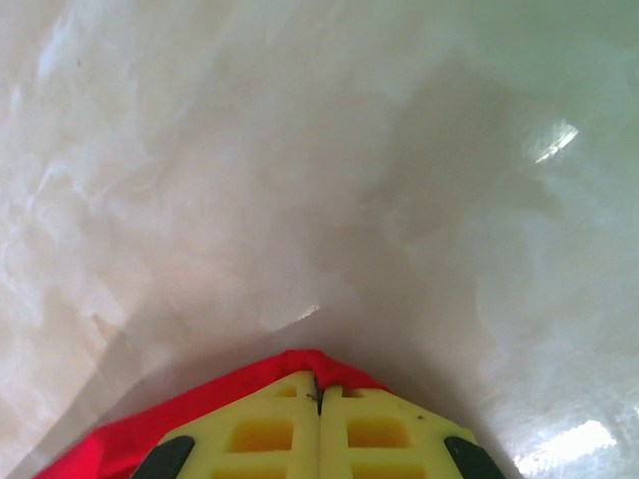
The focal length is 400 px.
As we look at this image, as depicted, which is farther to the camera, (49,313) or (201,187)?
(49,313)

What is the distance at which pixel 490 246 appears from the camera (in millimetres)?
85

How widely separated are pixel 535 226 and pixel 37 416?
176 millimetres

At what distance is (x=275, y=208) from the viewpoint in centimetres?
9.7

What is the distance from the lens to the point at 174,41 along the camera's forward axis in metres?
0.095

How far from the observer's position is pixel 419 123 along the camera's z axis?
8.3 centimetres

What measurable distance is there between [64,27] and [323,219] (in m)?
0.084

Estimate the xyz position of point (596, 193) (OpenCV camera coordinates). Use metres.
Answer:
(0.054, -0.009, 0.077)

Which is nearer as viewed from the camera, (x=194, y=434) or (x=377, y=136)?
(x=194, y=434)

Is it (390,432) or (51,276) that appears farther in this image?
(51,276)

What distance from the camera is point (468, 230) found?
8.5 cm

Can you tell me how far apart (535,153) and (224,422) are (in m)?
0.077

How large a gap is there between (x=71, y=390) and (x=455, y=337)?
0.426 ft

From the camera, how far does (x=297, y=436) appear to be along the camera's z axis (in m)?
0.064

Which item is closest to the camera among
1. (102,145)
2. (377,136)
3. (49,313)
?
(377,136)

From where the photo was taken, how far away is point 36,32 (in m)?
0.105

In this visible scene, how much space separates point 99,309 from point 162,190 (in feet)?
0.155

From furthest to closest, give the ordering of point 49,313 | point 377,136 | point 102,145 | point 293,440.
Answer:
point 49,313 > point 102,145 > point 377,136 > point 293,440

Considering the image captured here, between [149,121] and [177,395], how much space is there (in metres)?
0.081

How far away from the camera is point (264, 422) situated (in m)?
0.070

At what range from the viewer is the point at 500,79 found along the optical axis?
77mm

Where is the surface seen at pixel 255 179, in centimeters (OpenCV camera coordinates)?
(-1.6, -1.5, 9.7)

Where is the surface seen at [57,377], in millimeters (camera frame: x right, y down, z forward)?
(-92, 48, 137)
